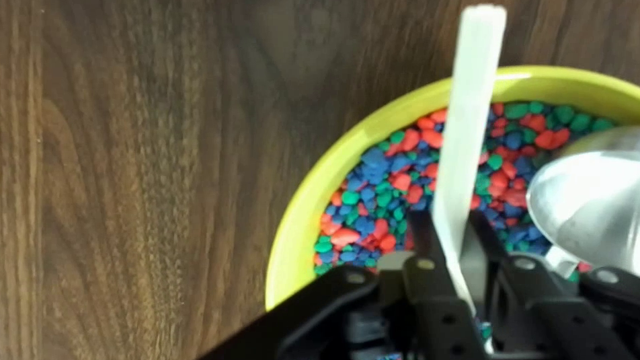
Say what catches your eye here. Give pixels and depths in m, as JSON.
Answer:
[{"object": "cereal", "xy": [386, 200], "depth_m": 0.199}, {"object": "white spoon", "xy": [470, 105], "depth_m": 0.137}]

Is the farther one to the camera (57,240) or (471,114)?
(57,240)

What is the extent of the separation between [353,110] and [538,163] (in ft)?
0.280

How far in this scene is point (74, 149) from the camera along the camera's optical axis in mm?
249

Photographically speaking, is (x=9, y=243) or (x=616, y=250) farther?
(x=9, y=243)

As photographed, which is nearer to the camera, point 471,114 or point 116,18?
point 471,114

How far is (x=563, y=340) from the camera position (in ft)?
0.289

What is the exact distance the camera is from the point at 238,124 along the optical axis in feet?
0.773

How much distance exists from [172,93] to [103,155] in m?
0.048

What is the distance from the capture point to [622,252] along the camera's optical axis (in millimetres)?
168

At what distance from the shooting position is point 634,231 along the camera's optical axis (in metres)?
0.163

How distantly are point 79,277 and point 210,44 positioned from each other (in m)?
0.144

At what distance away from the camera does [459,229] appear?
0.157 metres

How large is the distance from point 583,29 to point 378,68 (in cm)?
8.8

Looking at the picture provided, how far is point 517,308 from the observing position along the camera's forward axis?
0.361 feet

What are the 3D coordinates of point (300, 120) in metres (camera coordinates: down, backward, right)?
(-0.027, -0.231, -0.009)

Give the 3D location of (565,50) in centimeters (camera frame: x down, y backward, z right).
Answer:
(-5.6, -20.7, 10.6)

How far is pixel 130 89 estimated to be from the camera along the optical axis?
0.237 metres
